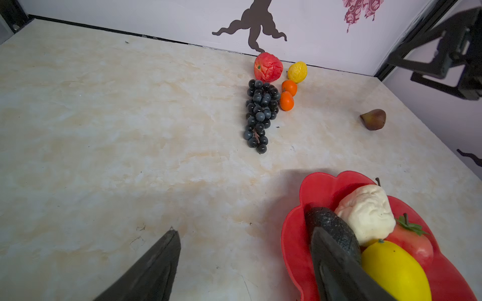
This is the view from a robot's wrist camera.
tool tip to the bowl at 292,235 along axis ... 79 mm
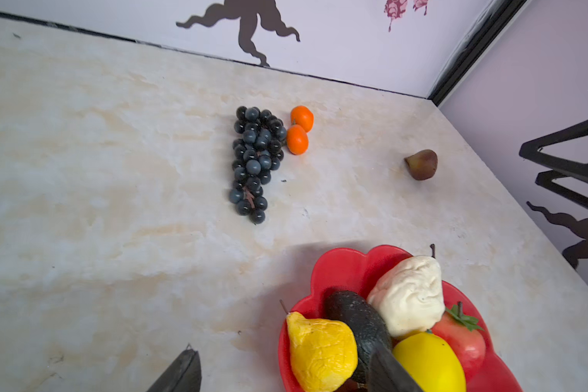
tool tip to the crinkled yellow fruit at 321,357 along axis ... 67 mm
